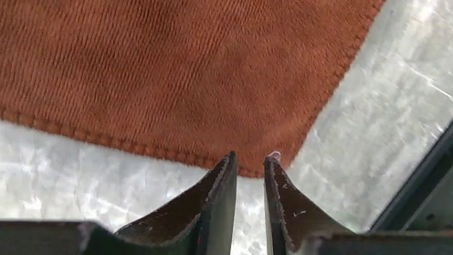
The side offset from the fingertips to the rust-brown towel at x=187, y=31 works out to 2.2 centimetres left.
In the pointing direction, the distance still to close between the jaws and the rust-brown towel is 2.5 centimetres.
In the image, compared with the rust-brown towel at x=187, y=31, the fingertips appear lower.
